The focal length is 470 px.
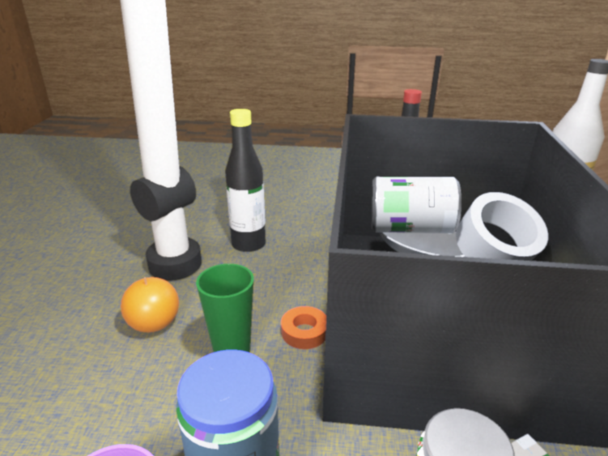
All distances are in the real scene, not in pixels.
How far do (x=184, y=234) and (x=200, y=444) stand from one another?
402 mm

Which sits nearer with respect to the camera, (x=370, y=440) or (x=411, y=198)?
(x=370, y=440)

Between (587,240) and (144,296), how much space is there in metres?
0.538

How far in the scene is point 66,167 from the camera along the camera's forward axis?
1.106m

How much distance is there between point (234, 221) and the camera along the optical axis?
2.544 feet

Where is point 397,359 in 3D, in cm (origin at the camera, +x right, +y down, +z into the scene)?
(9.0, 12.7, 45.1)

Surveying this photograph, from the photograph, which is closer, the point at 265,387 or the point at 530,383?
the point at 265,387

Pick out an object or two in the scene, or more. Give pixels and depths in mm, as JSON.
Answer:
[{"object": "cup", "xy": [227, 309], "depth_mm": 527}, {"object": "bottle", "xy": [244, 187], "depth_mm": 738}, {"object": "can", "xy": [415, 205], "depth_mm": 590}]

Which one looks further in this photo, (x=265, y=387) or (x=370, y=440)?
(x=370, y=440)

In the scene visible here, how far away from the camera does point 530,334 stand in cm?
41.8

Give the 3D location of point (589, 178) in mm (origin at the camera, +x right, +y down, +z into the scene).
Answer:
(335, -58, 547)

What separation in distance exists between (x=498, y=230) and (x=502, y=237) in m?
0.017

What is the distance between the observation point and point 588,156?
2.479 feet

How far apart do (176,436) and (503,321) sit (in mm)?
348

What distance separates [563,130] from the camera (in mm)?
762

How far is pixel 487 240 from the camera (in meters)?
0.577

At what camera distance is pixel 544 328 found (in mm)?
413

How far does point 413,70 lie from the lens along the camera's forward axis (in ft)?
6.966
